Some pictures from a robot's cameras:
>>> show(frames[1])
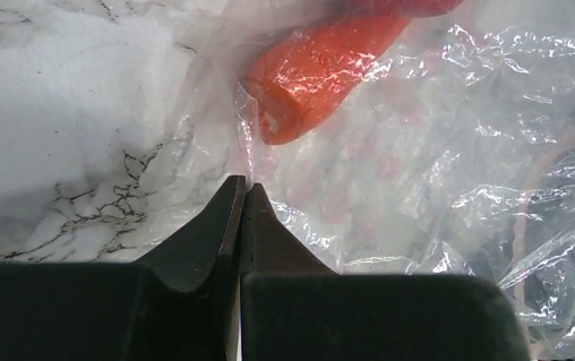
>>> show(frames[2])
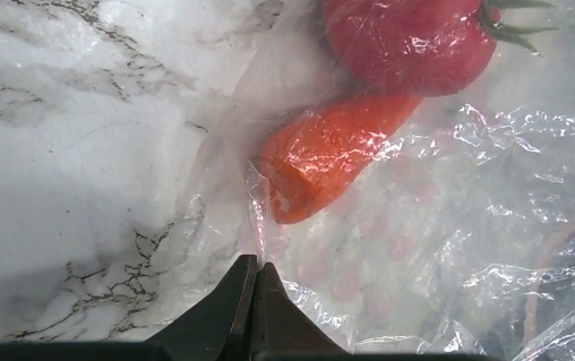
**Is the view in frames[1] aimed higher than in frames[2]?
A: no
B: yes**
A

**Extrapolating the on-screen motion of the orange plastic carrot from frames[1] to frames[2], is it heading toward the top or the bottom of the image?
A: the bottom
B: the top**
A

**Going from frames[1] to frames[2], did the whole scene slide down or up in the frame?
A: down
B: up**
A

